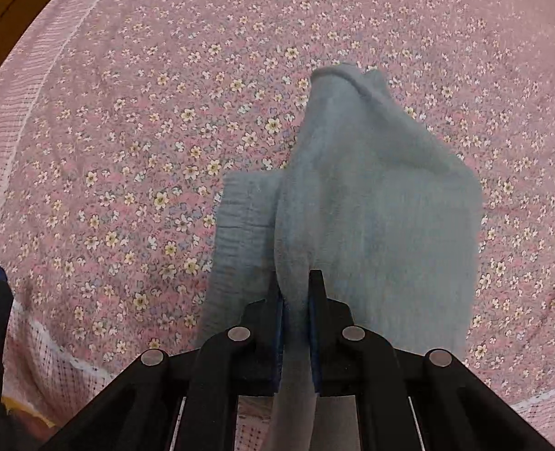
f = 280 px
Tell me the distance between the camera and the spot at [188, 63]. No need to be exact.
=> 19 centimeters.
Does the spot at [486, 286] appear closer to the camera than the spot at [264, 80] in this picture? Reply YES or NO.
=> YES.
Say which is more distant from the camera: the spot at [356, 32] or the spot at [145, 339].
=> The spot at [356, 32].
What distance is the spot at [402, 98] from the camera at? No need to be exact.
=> 17 centimeters.
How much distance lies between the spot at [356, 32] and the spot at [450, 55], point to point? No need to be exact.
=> 8 centimeters.
